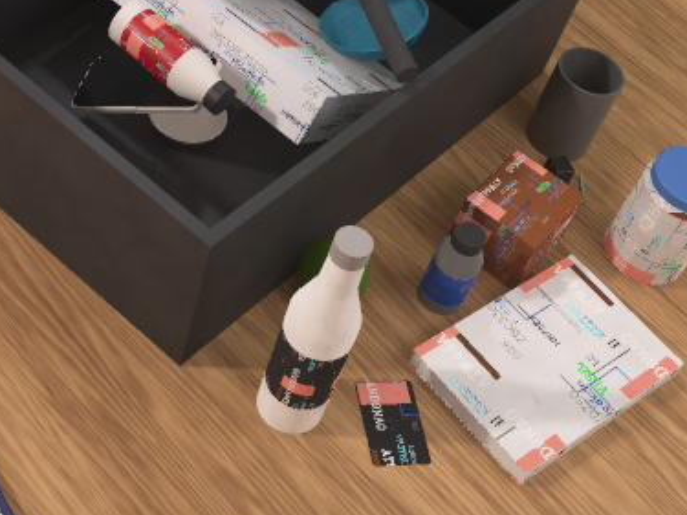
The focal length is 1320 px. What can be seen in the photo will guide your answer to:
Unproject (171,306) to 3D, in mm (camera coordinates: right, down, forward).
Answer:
(-146, 42, 1111)

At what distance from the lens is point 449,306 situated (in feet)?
4.11

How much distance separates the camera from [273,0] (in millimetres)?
1373

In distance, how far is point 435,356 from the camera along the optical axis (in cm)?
120.4

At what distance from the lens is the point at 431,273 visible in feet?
4.06

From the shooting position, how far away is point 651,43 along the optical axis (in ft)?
5.25

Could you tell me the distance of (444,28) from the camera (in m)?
1.52

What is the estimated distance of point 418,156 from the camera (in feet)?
4.37

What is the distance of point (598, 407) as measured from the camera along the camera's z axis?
3.980 ft

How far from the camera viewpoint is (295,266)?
1240 millimetres

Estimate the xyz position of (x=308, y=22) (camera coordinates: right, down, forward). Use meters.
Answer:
(-0.036, -0.243, 1.373)
